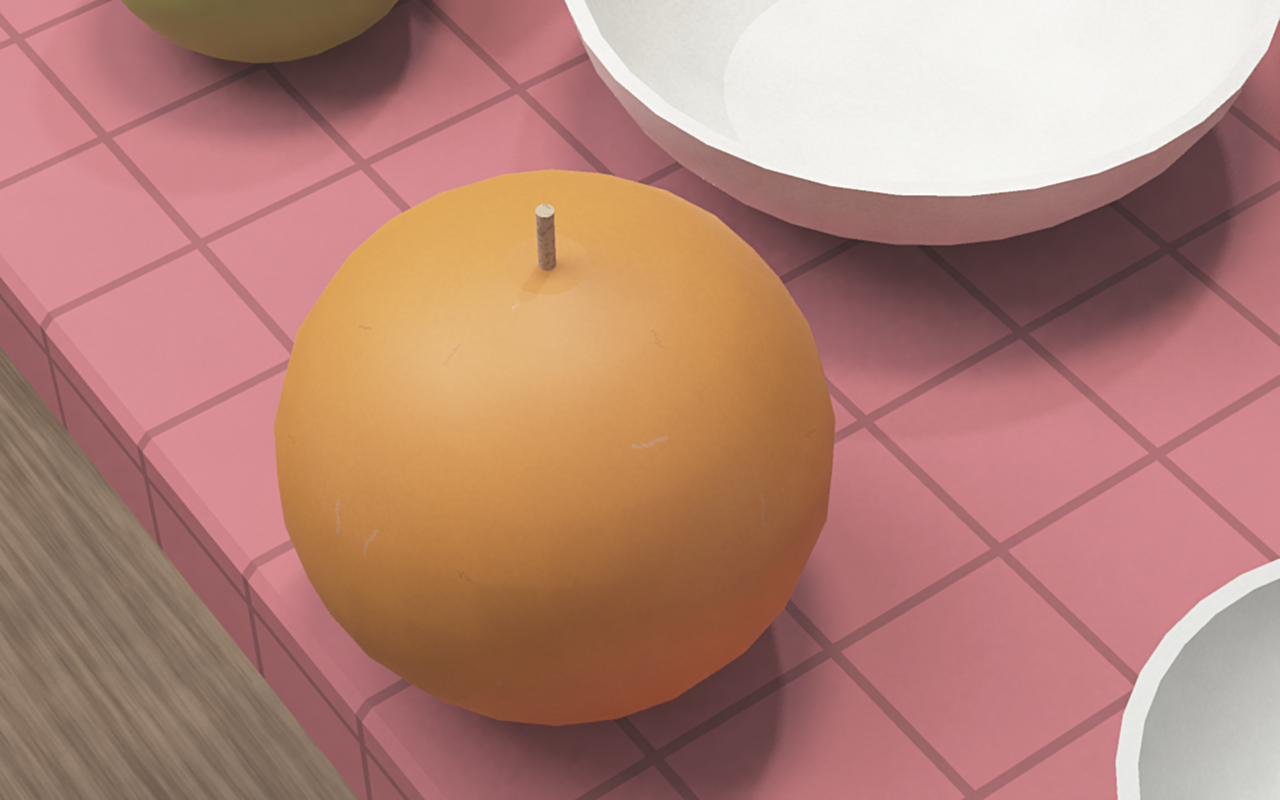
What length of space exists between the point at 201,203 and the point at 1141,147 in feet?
0.540

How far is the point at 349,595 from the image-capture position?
40.5cm

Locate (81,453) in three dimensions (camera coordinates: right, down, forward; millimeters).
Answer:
(-318, 30, 1662)

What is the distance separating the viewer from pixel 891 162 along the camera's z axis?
0.514 meters

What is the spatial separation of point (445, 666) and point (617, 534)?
3.4 cm

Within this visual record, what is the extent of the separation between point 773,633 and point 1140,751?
0.068 m

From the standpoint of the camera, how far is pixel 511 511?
38.7 centimetres

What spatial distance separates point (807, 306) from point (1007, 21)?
0.079m

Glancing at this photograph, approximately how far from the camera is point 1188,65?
1.682ft

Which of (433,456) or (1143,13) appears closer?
(433,456)

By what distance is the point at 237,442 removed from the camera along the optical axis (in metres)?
0.477

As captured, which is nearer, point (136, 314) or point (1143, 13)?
point (136, 314)

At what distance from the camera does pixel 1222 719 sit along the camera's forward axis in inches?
16.64

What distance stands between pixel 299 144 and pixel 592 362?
0.152 m

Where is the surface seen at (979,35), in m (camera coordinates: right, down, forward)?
(0.062, -0.067, 0.537)

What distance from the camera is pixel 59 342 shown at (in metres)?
0.495

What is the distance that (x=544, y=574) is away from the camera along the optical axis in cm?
38.9

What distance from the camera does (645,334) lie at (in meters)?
0.393

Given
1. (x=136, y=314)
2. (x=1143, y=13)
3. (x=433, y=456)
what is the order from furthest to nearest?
(x=1143, y=13)
(x=136, y=314)
(x=433, y=456)

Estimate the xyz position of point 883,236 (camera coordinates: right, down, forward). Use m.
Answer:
(0.040, -0.027, 0.477)

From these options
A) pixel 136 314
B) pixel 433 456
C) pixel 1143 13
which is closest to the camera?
pixel 433 456

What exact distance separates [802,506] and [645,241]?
0.141 feet
